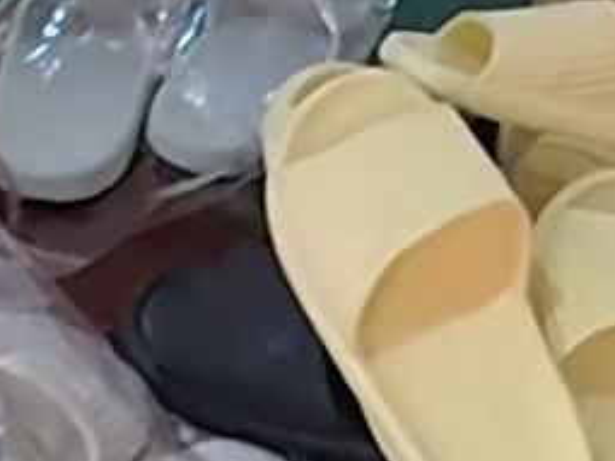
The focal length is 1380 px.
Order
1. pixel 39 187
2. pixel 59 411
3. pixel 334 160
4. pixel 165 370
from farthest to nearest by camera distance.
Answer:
pixel 39 187, pixel 165 370, pixel 334 160, pixel 59 411

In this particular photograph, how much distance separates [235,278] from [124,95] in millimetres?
196

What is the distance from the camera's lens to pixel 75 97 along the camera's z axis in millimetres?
917

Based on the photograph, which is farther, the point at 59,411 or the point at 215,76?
the point at 215,76

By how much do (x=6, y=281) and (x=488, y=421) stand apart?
25.5cm

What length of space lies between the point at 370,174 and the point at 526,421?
13.7 cm

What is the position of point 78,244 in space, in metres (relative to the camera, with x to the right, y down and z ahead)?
(-0.141, 0.009, 0.861)

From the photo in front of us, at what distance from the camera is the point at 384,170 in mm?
649

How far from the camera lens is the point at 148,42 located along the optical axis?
0.910m

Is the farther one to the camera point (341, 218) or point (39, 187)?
point (39, 187)

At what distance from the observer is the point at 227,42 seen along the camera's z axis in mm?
982

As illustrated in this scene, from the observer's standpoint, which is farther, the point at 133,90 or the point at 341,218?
the point at 133,90

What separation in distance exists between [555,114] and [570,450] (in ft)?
0.634

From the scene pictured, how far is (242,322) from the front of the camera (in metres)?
0.746

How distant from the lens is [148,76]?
35.41 inches

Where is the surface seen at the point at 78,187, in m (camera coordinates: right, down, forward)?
(-0.142, -0.027, 0.868)

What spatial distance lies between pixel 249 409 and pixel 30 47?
0.354m

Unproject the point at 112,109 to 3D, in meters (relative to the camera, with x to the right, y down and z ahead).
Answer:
(-0.127, -0.078, 0.903)

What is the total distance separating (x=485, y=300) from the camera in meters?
0.615

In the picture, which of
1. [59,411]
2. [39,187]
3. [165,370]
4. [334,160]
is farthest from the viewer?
[39,187]

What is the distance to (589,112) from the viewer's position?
720 mm

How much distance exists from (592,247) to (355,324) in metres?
0.152

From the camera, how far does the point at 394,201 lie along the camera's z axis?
0.646 meters
